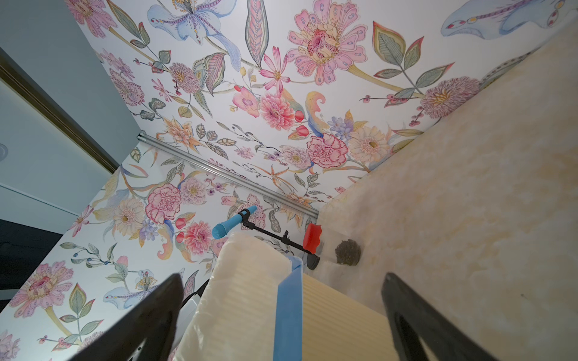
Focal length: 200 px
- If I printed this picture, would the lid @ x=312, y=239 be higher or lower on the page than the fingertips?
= higher
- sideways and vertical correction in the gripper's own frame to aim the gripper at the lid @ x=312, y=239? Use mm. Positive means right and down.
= (73, 286)
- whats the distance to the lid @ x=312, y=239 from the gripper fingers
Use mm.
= 444
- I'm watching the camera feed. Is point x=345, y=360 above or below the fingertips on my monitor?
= below
